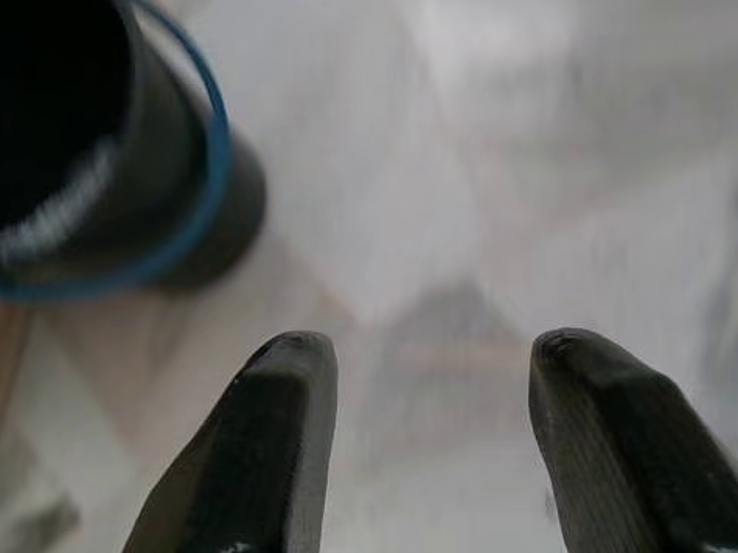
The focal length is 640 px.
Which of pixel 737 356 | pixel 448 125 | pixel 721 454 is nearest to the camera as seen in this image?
pixel 721 454

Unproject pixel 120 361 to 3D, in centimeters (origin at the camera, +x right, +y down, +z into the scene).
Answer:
(-32.4, 11.2, 82.1)

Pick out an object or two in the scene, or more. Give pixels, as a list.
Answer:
- bin [42, 121]

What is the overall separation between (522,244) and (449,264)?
7.9cm

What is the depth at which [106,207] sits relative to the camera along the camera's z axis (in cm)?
51.0

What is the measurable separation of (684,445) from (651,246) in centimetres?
60.1

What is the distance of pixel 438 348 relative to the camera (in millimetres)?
654

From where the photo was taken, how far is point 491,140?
679 millimetres

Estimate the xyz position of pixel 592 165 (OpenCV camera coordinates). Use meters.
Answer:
(0.229, -0.113, 0.640)

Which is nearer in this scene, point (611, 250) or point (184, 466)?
point (184, 466)

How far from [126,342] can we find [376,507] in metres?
0.401

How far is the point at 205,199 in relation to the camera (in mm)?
589

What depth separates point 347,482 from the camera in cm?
66.0

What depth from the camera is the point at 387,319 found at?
679mm

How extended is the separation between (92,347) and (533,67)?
2.134 ft

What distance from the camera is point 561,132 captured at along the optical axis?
0.657 meters

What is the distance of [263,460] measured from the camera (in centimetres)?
6.1
